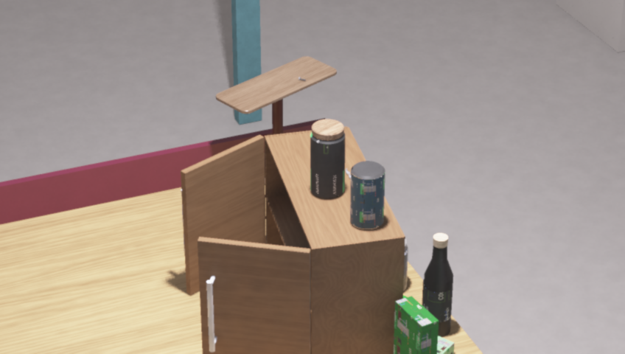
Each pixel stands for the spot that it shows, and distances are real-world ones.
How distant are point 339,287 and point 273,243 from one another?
0.478m

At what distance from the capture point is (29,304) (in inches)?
133.78

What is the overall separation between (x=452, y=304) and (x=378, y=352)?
1489 mm

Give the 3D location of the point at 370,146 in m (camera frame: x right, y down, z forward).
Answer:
(0.199, -0.105, 5.447)

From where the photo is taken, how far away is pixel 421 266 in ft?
15.816

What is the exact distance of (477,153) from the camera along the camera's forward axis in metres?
5.408

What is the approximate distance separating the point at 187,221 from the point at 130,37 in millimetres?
2947

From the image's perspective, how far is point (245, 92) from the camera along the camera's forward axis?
365.8 cm

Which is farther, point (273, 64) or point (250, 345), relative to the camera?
point (273, 64)

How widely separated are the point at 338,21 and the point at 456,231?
1567mm

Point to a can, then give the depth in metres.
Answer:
[367,195], 3.033 metres

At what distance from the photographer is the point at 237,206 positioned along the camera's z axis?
341.9 centimetres

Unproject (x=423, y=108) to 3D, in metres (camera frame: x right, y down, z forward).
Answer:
(0.397, -0.244, 5.678)

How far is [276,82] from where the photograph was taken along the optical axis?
145.73 inches

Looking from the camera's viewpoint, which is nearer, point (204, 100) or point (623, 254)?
point (623, 254)

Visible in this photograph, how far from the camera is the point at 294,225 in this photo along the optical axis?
3.375 meters

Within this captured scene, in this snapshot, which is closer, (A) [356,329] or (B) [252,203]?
(A) [356,329]

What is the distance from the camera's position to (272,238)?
11.576ft
